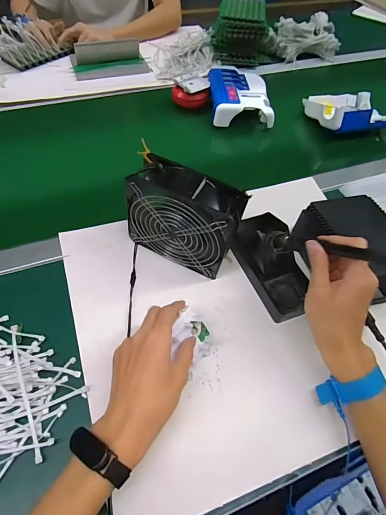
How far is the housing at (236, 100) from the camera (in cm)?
76.7
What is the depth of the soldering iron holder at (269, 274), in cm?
47.3
